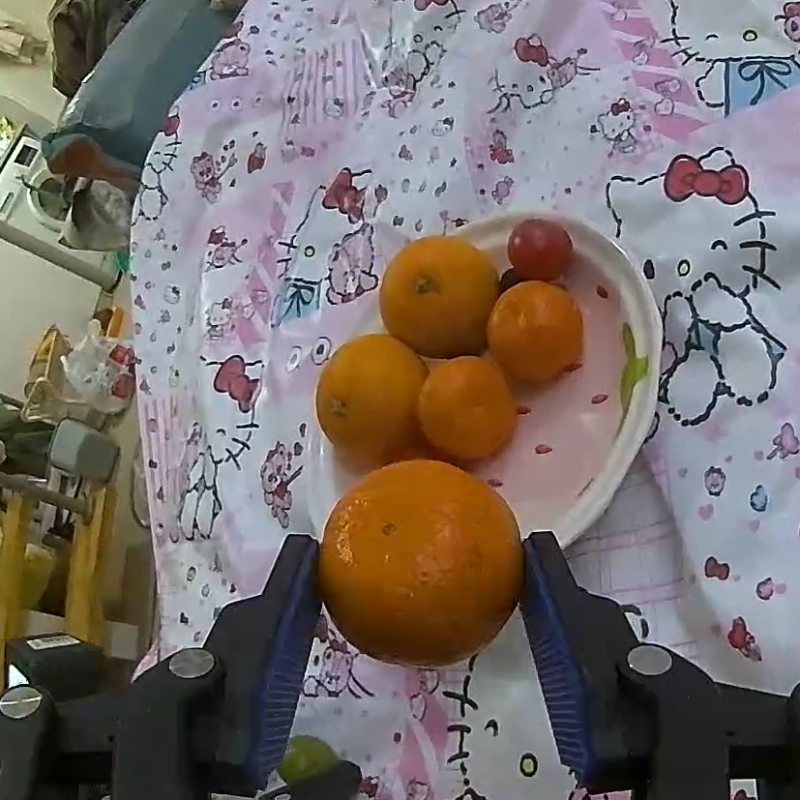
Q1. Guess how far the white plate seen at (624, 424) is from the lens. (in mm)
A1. It's roughly 217 millimeters from the lens.

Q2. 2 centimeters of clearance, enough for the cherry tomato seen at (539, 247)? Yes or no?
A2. No

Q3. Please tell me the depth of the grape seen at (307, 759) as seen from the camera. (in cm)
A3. Estimated at 24.5 centimeters.

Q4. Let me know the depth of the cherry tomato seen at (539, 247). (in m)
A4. 0.259 meters, roughly.

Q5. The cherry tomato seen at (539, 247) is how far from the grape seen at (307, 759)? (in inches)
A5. It's about 10.4 inches.

